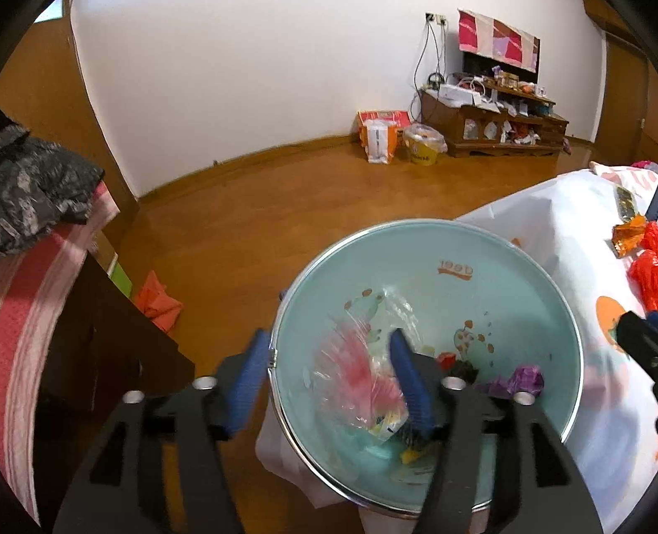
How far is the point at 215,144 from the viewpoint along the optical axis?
1.60 metres

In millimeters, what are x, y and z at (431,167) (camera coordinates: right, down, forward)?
(638, -619, 1432)

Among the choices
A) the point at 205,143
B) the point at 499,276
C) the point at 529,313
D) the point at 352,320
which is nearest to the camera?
the point at 529,313

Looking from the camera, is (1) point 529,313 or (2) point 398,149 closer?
(1) point 529,313

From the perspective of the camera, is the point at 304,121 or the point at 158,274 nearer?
the point at 158,274

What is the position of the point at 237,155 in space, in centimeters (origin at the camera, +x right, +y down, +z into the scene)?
(-68.5, -83.8, 171.4)

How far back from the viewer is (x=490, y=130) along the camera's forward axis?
137.6 cm

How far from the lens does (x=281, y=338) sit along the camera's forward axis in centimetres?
15.9

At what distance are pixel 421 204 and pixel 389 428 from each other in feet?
3.81

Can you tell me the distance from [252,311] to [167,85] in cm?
163.6

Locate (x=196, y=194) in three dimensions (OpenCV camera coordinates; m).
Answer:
(-0.918, -0.504, 1.575)

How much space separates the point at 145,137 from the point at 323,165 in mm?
1376

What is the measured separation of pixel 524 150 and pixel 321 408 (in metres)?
2.37

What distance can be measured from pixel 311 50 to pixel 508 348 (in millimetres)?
1843

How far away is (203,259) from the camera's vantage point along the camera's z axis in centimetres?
114.0

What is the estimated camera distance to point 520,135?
142.9 cm

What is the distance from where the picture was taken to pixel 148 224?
1447 millimetres

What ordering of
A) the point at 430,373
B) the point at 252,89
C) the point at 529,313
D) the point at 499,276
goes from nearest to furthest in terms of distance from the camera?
the point at 430,373 → the point at 529,313 → the point at 499,276 → the point at 252,89

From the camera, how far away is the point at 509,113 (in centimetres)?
126.3

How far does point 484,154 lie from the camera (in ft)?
5.01

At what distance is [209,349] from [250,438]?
352mm

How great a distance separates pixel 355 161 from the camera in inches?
61.50
